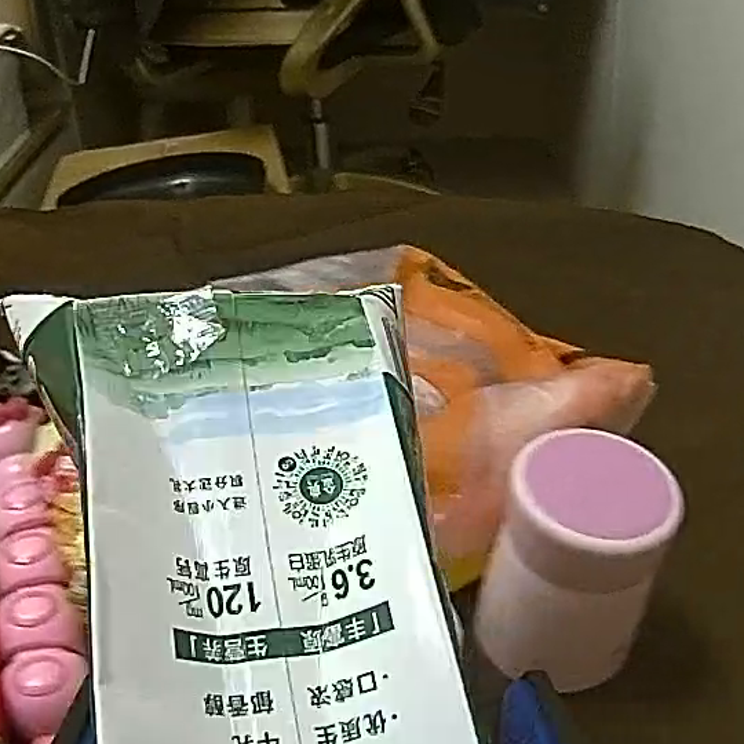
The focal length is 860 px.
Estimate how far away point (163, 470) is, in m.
0.129
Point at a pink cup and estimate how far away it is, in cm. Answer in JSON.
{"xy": [594, 509], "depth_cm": 22.0}
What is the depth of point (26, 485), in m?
0.280
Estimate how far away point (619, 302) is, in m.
0.422
